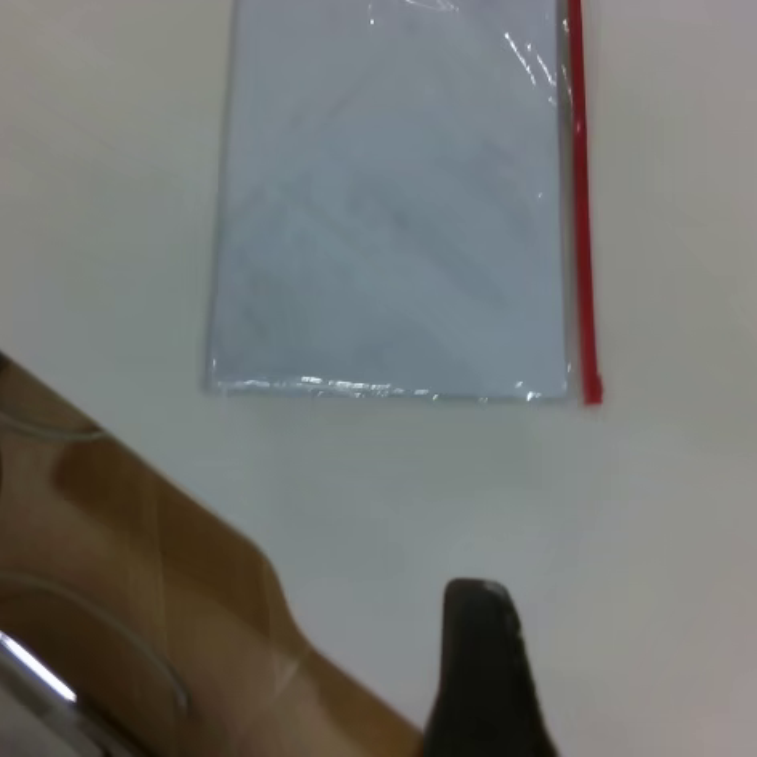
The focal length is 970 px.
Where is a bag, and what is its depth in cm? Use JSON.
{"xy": [393, 196], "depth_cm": 62.3}
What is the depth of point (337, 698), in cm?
134.4
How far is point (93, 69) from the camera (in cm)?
66.3
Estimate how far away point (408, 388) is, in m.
0.582
